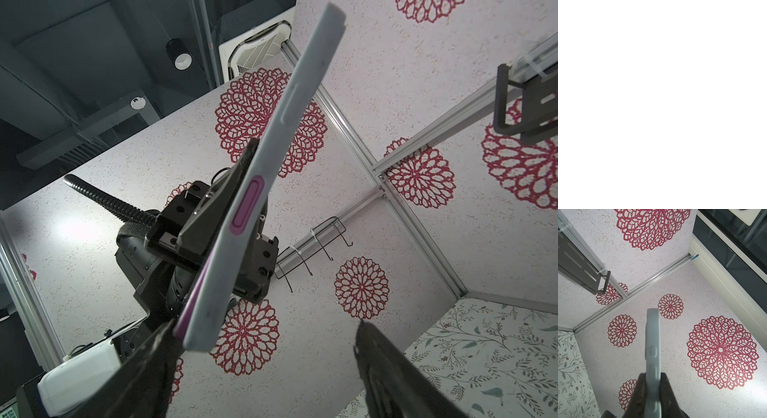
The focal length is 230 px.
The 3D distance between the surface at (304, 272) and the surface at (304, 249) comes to 3 inches.
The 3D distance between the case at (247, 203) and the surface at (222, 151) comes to 28 inches.
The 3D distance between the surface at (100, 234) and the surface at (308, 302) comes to 25 inches.
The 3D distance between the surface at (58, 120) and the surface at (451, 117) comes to 117 inches.
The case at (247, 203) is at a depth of 3 inches.
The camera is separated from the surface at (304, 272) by 28 inches.
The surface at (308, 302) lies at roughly 28 inches from the camera.
